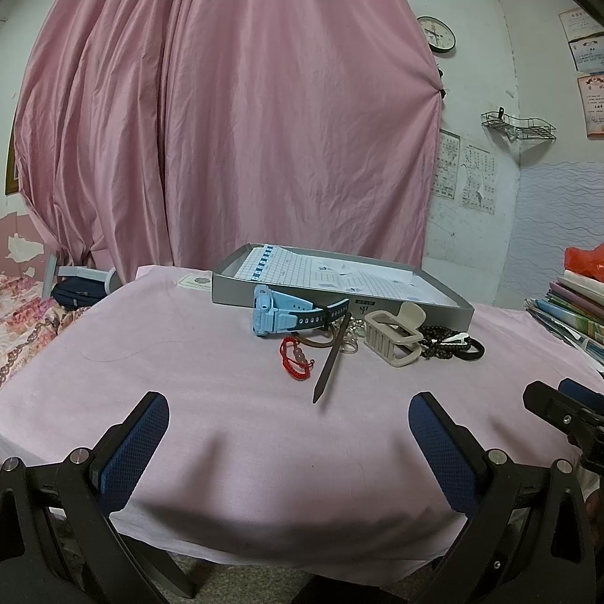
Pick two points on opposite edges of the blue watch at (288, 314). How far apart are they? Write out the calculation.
True size ≈ 7.7 cm
Edge pixels: (254, 309), (332, 321)
Apparent size = √((332 - 254)² + (321 - 309)²) = 79 px
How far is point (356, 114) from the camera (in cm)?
73.4
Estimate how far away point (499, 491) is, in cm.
4.5
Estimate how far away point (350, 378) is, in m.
0.224
